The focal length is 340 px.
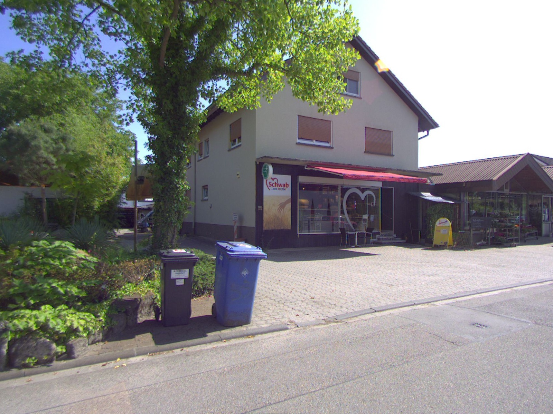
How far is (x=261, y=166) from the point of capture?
14.0 m

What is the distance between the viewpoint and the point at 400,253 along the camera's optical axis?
1295 cm

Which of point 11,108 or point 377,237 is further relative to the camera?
point 11,108

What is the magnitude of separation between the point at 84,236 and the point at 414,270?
8356mm

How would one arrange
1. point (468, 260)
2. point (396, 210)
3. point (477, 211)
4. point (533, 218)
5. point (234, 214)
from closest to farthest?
point (468, 260) < point (234, 214) < point (396, 210) < point (477, 211) < point (533, 218)

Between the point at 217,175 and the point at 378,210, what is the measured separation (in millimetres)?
8572

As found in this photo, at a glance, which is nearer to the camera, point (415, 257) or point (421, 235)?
point (415, 257)

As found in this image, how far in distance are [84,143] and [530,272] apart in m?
20.2

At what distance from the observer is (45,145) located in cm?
1584

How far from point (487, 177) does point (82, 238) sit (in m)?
17.6

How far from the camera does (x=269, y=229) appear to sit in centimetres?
1436

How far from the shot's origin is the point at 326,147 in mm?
15908

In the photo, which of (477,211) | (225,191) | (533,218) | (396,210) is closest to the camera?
(225,191)

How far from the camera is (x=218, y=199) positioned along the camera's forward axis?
17.8m

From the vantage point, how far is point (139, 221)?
131 feet

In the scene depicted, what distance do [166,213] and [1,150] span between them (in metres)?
13.2

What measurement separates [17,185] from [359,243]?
18.4 m

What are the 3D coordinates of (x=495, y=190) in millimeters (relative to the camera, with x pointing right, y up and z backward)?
(12776, 928, -20028)

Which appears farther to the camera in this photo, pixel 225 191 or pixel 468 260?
pixel 225 191

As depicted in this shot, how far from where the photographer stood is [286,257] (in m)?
11.6

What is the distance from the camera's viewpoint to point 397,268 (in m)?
9.86

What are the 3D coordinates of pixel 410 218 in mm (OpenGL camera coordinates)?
(7377, -593, -18819)

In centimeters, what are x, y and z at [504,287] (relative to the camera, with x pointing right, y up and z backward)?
(511, -173, -766)
